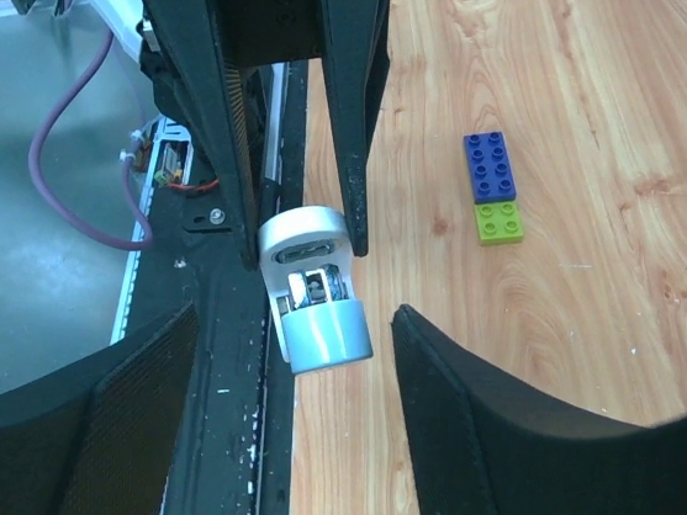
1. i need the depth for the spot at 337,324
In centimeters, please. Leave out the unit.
12.9
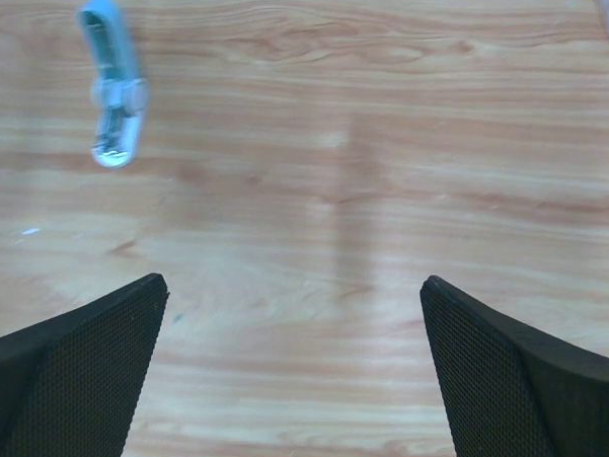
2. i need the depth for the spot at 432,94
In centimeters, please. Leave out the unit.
31.8
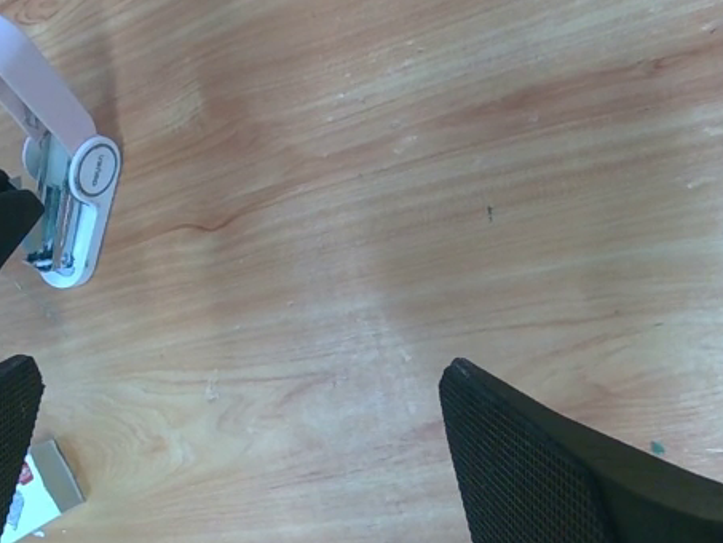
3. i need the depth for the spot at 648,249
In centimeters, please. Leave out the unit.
20.3
